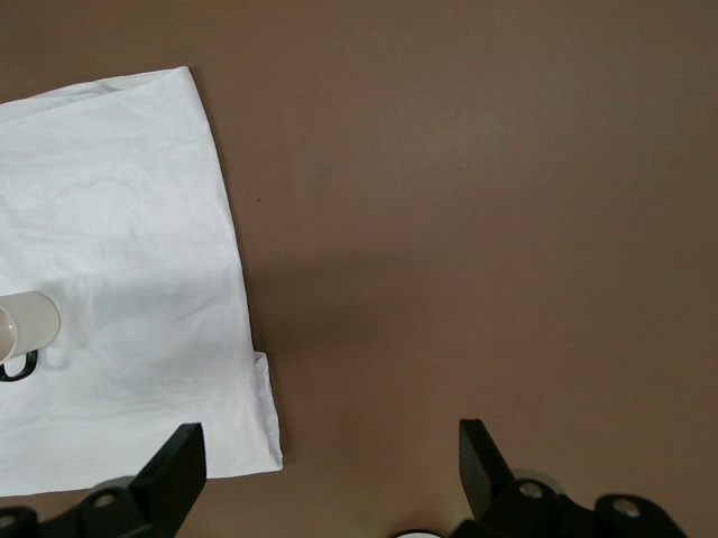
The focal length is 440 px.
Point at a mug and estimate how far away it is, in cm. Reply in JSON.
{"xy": [28, 314], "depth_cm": 59.7}
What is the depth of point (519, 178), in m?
0.585
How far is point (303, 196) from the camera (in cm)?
60.9
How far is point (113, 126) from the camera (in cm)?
59.6
